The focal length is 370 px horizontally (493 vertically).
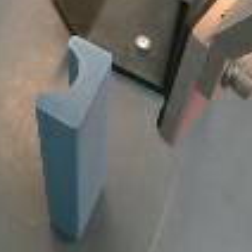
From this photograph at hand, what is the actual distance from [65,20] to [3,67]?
0.061 metres

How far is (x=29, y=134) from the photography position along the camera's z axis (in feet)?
0.912

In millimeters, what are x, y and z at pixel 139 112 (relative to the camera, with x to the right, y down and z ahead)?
(9, -8, 297)

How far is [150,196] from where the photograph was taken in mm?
268

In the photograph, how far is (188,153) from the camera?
286 mm

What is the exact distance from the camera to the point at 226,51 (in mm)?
105

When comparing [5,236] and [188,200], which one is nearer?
[5,236]

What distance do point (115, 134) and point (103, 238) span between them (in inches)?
2.48

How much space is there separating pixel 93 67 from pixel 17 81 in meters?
0.138

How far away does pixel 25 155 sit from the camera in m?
0.270

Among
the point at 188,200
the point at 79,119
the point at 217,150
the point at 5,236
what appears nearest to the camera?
the point at 79,119

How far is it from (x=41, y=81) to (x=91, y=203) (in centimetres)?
9.6

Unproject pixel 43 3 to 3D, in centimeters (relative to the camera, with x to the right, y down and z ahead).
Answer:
(-7.7, -8.7, 34.0)

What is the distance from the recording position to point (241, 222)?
0.876 ft

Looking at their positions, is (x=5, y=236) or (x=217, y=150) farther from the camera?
(x=217, y=150)

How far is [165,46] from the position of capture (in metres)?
0.320

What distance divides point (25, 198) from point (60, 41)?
0.116 m

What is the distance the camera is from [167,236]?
25.7 centimetres

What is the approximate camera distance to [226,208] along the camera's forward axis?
0.887ft

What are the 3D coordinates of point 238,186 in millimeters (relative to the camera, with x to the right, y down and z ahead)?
(78, 32, 279)

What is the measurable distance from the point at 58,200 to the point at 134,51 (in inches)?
5.19

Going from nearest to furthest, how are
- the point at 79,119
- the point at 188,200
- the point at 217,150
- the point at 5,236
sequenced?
the point at 79,119
the point at 5,236
the point at 188,200
the point at 217,150
